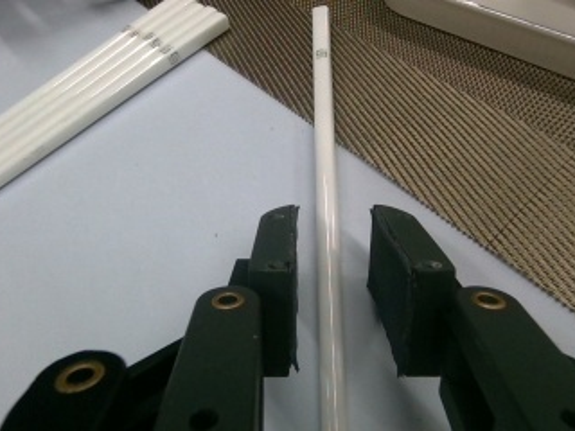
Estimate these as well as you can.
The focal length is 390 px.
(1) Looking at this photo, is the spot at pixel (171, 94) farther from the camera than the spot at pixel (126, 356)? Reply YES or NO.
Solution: YES.
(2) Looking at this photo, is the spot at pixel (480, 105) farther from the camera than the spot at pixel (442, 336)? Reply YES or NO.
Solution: YES.
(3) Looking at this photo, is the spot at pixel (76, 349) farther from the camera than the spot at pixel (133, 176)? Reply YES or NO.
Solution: NO.
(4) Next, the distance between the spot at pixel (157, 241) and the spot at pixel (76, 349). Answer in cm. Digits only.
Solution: 3.8
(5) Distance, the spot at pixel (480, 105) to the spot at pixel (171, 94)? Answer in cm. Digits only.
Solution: 12.1
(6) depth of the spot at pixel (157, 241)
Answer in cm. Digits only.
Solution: 12.7
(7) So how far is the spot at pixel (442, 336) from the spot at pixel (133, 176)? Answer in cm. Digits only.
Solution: 11.7
